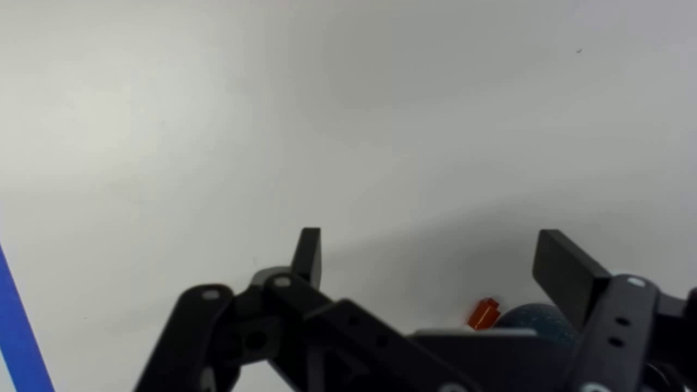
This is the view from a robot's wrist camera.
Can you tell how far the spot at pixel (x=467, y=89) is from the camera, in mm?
The camera is 313 millimeters from the spot at pixel (x=467, y=89).
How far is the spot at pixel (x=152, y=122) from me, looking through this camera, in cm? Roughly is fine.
The camera is 28 centimeters from the spot at pixel (x=152, y=122).
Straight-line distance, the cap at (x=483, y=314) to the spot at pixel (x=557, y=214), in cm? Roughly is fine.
10 centimeters or so.
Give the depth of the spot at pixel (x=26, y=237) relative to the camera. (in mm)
The camera is 279 millimeters from the spot at pixel (x=26, y=237).
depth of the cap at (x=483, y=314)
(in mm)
Around 324 millimeters.
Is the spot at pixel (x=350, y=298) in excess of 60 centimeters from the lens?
no
